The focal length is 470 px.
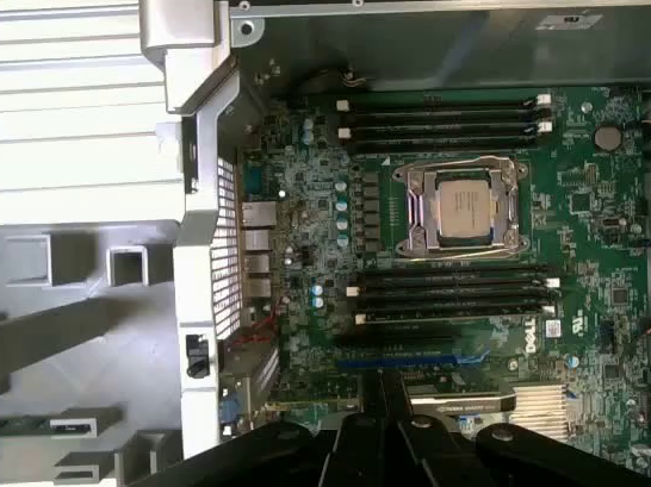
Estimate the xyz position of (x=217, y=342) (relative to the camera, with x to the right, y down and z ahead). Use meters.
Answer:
(-0.049, 0.045, 0.215)

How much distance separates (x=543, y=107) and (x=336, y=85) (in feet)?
0.50

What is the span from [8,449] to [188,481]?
39.8 cm

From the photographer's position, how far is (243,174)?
1.127 ft

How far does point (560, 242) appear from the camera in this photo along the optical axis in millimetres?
349

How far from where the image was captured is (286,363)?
0.36 meters

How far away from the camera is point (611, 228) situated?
34.6 cm

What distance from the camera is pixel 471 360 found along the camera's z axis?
1.125ft

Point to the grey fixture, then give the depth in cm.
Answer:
[37, 336], 29.3 cm

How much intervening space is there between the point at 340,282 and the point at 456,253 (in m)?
0.09

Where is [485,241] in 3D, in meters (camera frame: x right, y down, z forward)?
(0.121, -0.002, 0.348)

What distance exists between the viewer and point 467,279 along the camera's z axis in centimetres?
35.0

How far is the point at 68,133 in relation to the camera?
0.39 m

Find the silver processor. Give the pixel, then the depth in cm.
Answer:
(463, 210), 34.6 cm

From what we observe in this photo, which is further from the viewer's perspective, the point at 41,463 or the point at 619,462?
the point at 41,463

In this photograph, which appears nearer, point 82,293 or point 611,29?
point 611,29

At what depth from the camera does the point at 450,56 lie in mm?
292

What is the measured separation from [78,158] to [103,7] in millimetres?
125

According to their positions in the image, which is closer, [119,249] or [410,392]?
[410,392]
